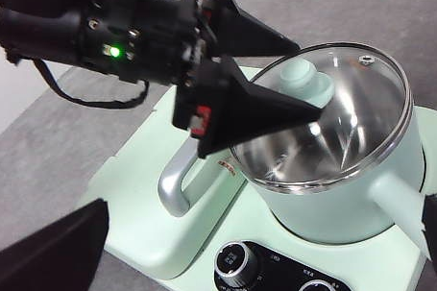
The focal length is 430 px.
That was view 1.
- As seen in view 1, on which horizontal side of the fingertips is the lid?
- Right
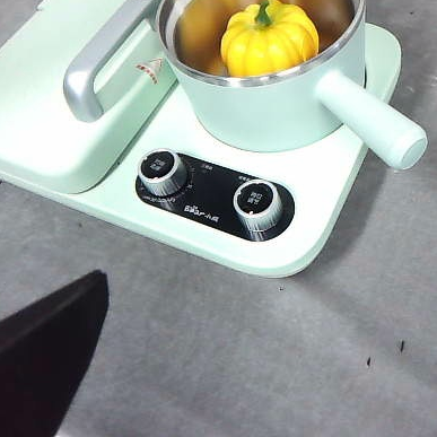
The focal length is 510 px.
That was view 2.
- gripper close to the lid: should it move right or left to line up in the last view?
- Left
